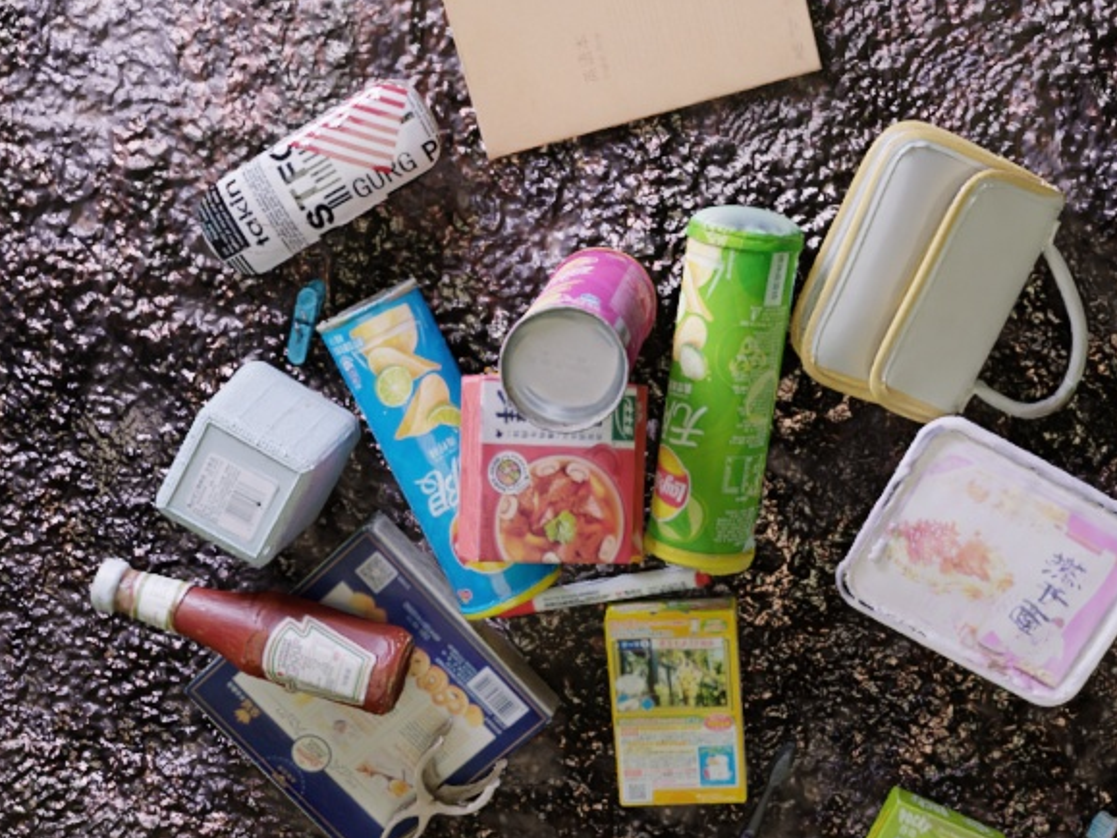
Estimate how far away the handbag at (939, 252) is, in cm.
107.3
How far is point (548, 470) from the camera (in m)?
1.07
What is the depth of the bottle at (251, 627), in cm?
113.5
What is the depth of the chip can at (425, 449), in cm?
112.5
